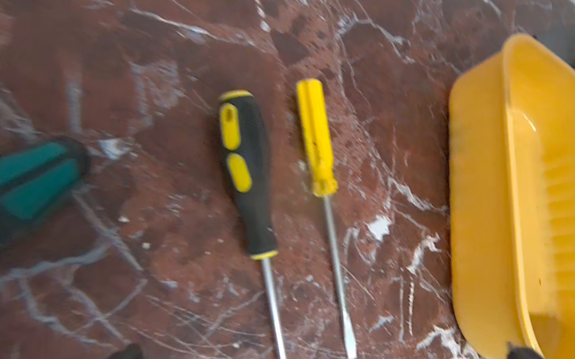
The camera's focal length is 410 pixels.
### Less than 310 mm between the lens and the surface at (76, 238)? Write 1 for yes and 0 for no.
1

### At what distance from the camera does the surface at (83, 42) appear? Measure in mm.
About 206 mm

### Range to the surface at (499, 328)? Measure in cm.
About 26.0 cm

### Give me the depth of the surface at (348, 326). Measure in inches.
About 9.9 in

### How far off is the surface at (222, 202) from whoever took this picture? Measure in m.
About 0.228 m

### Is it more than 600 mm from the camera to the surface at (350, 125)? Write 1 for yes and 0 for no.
0

